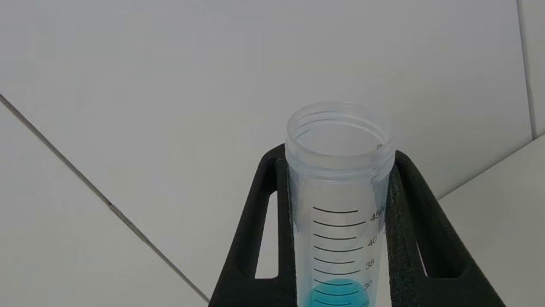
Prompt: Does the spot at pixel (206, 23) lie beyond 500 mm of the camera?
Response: no

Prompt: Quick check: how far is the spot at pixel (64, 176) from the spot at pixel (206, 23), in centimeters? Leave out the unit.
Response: 15.9

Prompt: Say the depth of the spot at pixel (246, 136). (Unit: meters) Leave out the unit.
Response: 0.336

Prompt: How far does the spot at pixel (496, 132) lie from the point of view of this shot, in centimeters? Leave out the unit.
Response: 41.2

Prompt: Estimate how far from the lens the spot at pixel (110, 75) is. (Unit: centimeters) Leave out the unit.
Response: 28.8

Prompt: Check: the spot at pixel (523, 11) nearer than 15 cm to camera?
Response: no

